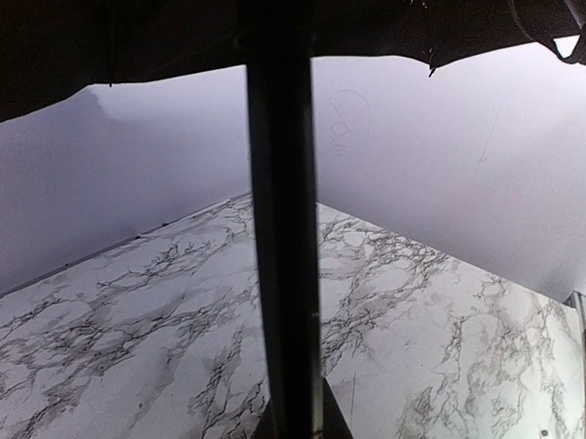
The z-distance from the camera to the spot at pixel (368, 174) is 26.5 in.
The z-distance from the camera to the spot at pixel (199, 340) is 13.2 in.
The z-distance from the camera to the spot at pixel (381, 237) is 23.0 in.
The z-distance from the camera to the spot at pixel (374, 108) is 24.4 in.
The z-distance from the camera to the spot at pixel (56, 367) is 10.3 in.
The z-distance from the camera to the spot at pixel (204, 152) is 24.1 in.
Measured from the camera, the spot at pixel (138, 288) is 15.8 in away.
Straight-line distance, the spot at pixel (204, 152) to the spot at pixel (381, 237): 15.0 in.
